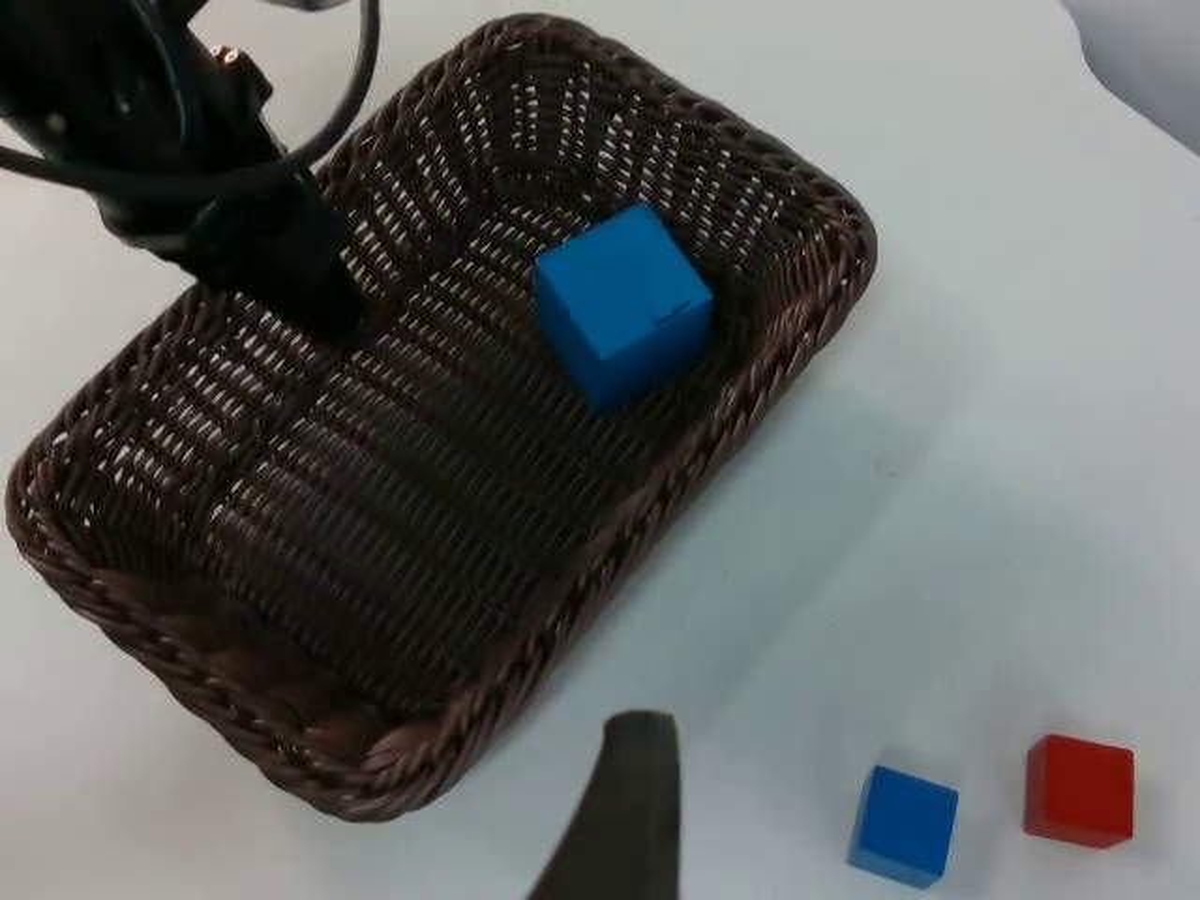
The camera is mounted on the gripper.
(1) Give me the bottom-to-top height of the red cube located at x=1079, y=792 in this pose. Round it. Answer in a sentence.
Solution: The red cube located at x=1079, y=792 stands 3 cm high.
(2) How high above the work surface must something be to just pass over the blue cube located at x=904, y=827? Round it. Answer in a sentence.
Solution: The top of the blue cube located at x=904, y=827 is 3 cm above the work surface.
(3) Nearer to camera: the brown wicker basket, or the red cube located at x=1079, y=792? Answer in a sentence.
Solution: Between the brown wicker basket and the red cube located at x=1079, y=792, the one that comes first in depth is the red cube.
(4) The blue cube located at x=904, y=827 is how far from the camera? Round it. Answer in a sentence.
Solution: In this image, the depth of the blue cube located at x=904, y=827 is roughly 38 cm.
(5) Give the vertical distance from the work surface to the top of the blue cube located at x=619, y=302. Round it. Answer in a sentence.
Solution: Measured up from the work surface, the highest point of the blue cube located at x=619, y=302 is at 7 cm.
